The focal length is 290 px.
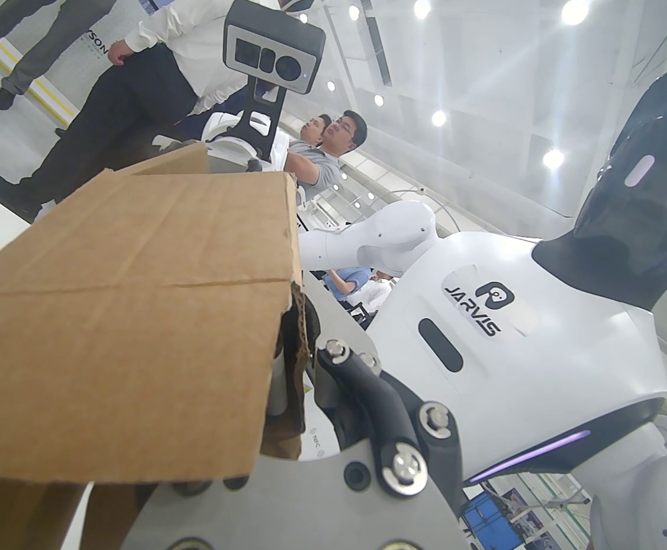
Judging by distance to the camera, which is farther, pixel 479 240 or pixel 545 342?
pixel 479 240

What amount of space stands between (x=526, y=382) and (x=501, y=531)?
580.1 centimetres

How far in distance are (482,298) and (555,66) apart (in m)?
4.551

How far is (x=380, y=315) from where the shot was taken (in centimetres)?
42.0

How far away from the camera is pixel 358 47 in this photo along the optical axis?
489.9cm

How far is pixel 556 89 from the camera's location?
11.298 ft

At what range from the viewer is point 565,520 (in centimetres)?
455.1

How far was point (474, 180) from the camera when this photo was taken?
5.014 meters

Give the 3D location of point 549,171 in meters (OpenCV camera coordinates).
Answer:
(3.007, -1.437, 4.127)

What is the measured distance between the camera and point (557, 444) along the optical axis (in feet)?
0.879

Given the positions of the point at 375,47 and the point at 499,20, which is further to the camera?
the point at 375,47

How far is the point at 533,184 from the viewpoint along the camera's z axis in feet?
14.408

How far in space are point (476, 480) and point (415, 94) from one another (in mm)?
5774

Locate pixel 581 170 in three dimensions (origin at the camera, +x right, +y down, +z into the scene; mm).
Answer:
(3203, -1347, 3807)

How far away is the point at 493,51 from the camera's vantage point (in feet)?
12.027

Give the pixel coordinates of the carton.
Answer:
(115, 326)

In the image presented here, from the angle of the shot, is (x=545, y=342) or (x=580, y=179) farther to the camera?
(x=580, y=179)

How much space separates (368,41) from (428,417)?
6188 millimetres
